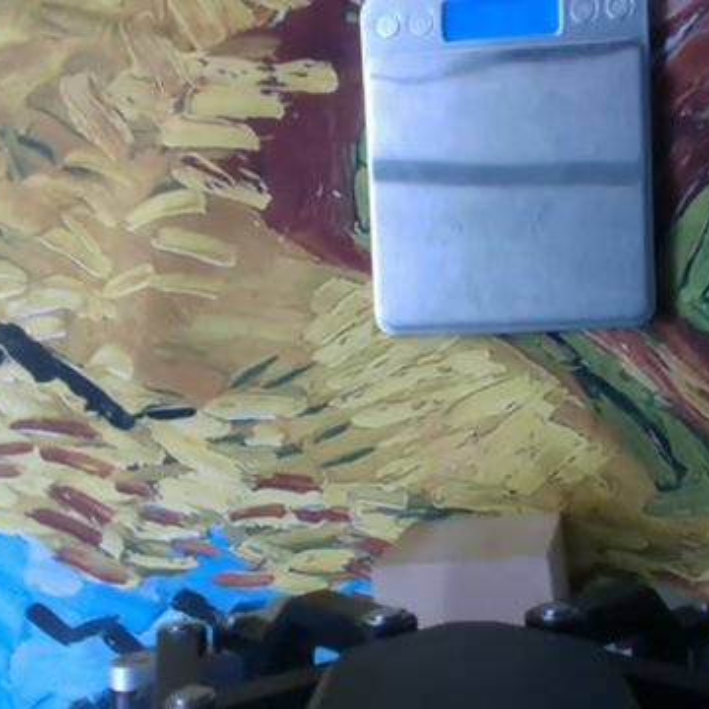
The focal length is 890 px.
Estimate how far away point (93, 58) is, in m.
0.34
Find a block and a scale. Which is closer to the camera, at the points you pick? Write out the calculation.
Block: at (473, 568), depth ≈ 27.6 cm
Scale: at (509, 79), depth ≈ 31.1 cm
Depths: 27.6 < 31.1
Closer to the camera: block
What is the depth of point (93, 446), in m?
0.35
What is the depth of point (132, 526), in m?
0.35
